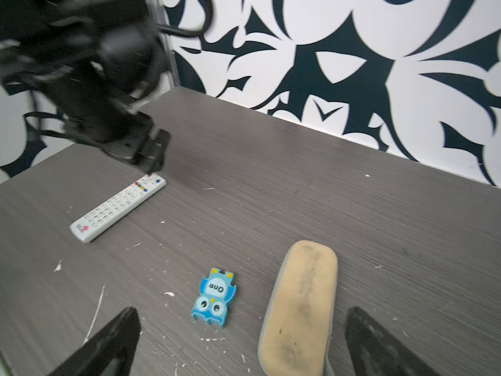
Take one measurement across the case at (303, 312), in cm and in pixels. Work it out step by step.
Actual size ≈ 8.4 cm
Edge pixels: (266, 312), (333, 313)
Size in pixels = √((333 − 266)² + (313 − 312)²) = 67 px
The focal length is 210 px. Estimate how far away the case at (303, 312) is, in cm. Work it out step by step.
Distance = focal length × actual size ÷ size in pixels = 210 × 8.4 ÷ 67 = 26.3 cm
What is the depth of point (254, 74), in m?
0.655
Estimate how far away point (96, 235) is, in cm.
39.5
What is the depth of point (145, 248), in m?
0.384
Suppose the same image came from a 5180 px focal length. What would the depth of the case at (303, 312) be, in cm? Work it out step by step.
Distance = focal length × actual size ÷ size in pixels = 5180 × 8.4 ÷ 67 = 649.4 cm
